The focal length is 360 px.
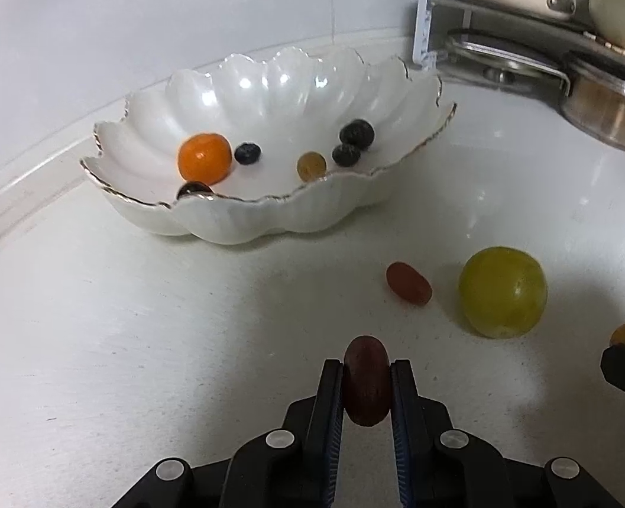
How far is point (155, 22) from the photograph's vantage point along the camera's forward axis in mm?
304

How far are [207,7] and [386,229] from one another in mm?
323

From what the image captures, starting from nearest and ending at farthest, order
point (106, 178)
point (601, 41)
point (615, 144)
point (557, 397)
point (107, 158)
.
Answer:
point (557, 397) → point (106, 178) → point (107, 158) → point (601, 41) → point (615, 144)

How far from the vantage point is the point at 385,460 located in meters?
0.14

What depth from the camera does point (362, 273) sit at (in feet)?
0.71

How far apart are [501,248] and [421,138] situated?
4.45 inches

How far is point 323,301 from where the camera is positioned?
0.672ft

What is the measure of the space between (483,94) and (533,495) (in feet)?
1.66

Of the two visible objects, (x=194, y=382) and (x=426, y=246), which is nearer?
(x=194, y=382)

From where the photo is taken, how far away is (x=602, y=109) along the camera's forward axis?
322mm

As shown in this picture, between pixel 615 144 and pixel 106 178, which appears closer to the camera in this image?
pixel 106 178

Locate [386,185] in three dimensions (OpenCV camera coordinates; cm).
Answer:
(4.3, -4.1, 20.9)

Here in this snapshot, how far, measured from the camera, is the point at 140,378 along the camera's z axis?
177 mm

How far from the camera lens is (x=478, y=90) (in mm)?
445

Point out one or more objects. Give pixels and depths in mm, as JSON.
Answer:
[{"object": "bowl", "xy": [276, 213], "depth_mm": 184}, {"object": "dark red grape", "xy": [366, 380], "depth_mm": 110}, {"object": "green fruit", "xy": [502, 291], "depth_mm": 152}, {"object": "counter", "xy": [75, 349], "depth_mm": 192}]

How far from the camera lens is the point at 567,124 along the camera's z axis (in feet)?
1.24

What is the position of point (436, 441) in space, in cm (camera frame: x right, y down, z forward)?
(2.6, 4.2, 7.0)
